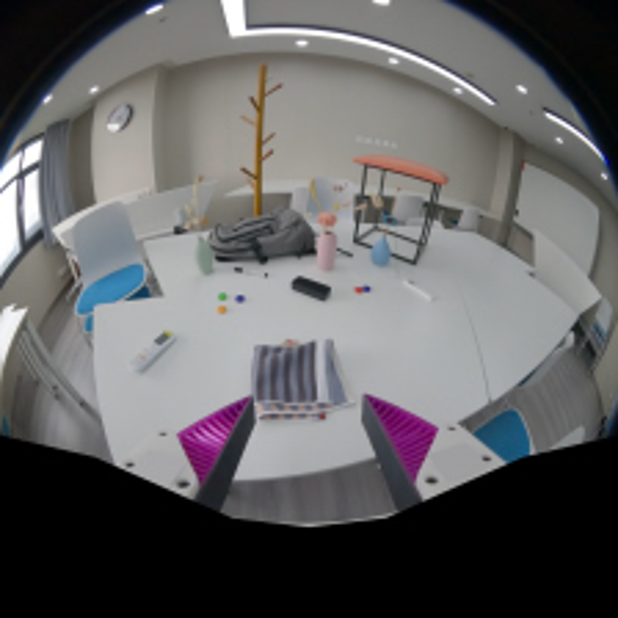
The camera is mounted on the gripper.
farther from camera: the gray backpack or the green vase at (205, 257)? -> gray backpack
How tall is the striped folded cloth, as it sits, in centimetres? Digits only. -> 4.1
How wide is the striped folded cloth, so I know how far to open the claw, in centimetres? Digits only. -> 20.1
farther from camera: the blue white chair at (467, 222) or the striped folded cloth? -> blue white chair
